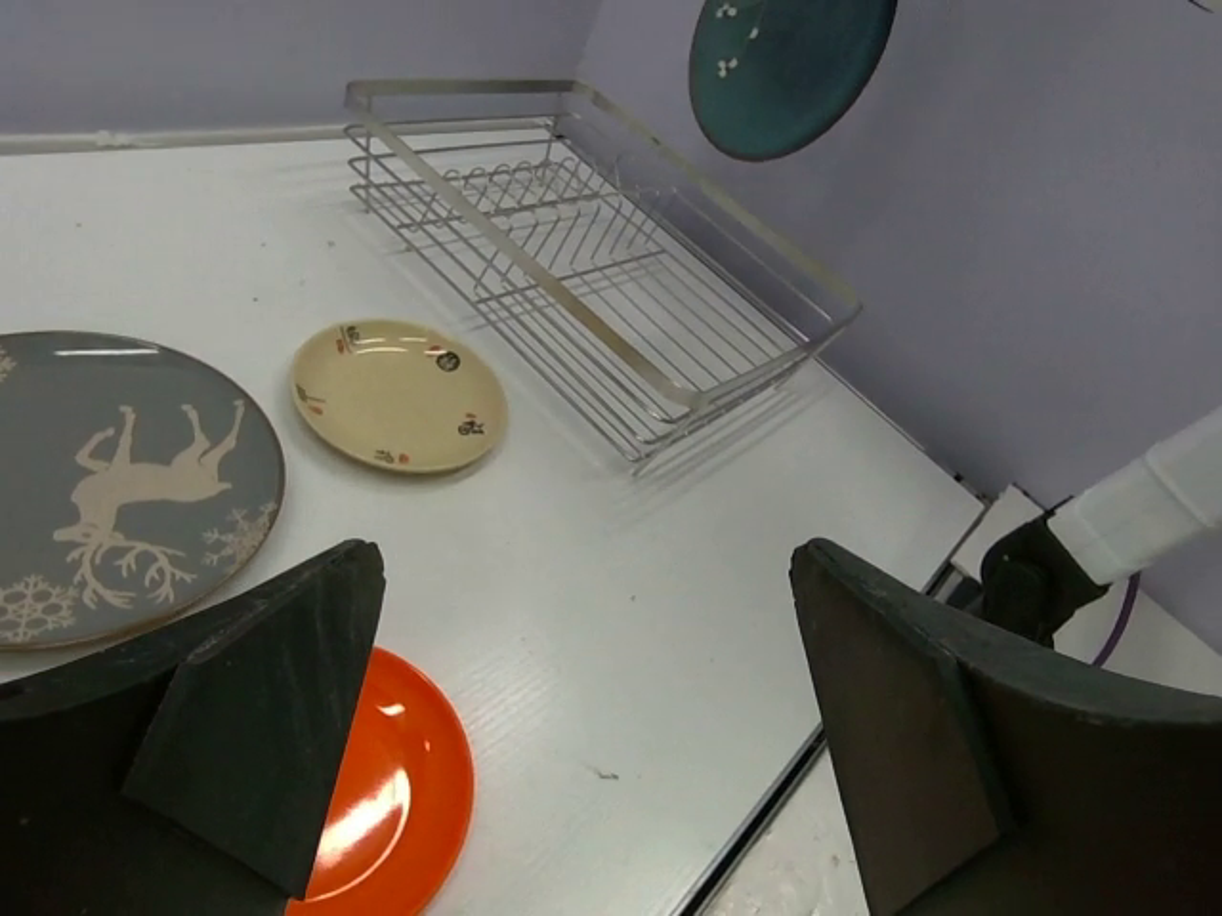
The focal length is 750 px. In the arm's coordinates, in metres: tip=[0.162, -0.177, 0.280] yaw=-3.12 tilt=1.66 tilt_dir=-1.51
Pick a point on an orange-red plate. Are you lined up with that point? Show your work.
Orange-red plate: at (405, 791)
Spot straight below the gripper: (378, 910)
Gap right in the picture ≈ 0.001 m
Gap up in the picture ≈ 0.053 m
Picture right, in the arm's axes = (cos(yaw), sin(yaw)) = (cos(-3.12), sin(-3.12)) = (-1.000, -0.022)
Picture up, in the arm's axes = (-sin(yaw), cos(yaw)) = (0.022, -1.000)
Move = gap right · picture right + gap up · picture up = 0.001 · (-1.000, -0.022) + 0.053 · (0.022, -1.000) = (0.000, -0.053) m
Target = tip + move = (0.162, -0.177) + (0.000, -0.053) = (0.162, -0.230) m
Distance to move = √(0.000² + (-0.053)²) = 0.053 m
Lined up (within 0.02 m)? 0.053 ≥ 0.02, so no
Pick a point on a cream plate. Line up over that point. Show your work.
Cream plate: at (392, 392)
Spot straight below the gripper: (378, 910)
Gap right in the picture ≈ -0.063 m
Gap up in the picture ≈ 0.327 m
Picture right, in the arm's axes = (cos(yaw), sin(yaw)) = (cos(-3.12), sin(-3.12)) = (-1.000, -0.022)
Picture up, in the arm's axes = (-sin(yaw), cos(yaw)) = (0.022, -1.000)
Move = gap right · picture right + gap up · picture up = -0.063 · (-1.000, -0.022) + 0.327 · (0.022, -1.000) = (0.070, -0.326) m
Target = tip + move = (0.162, -0.177) + (0.070, -0.326) = (0.232, -0.503) m
Distance to move = √(0.070² + (-0.326)²) = 0.333 m
Already lined up (within 0.02 m)? 0.333 ≥ 0.02, so no
